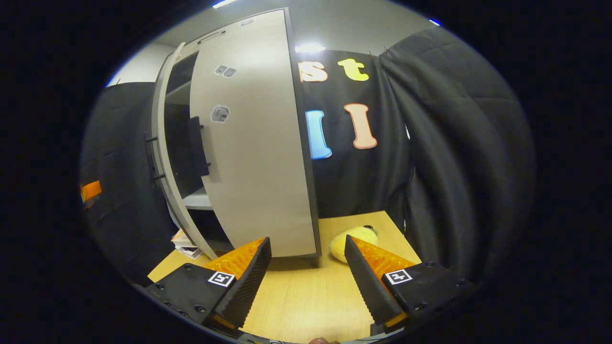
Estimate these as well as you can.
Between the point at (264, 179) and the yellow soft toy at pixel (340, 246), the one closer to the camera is the point at (264, 179).
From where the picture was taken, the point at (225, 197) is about 32.4 centimeters away.
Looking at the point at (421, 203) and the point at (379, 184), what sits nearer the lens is the point at (421, 203).
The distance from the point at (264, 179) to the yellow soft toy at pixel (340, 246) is 37.0 centimeters.
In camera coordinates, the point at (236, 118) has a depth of 26.4 centimeters.
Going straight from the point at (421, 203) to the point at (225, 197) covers 90.2 centimeters.
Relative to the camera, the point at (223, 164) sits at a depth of 29.5 centimeters.
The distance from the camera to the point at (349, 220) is 75.1 centimeters.
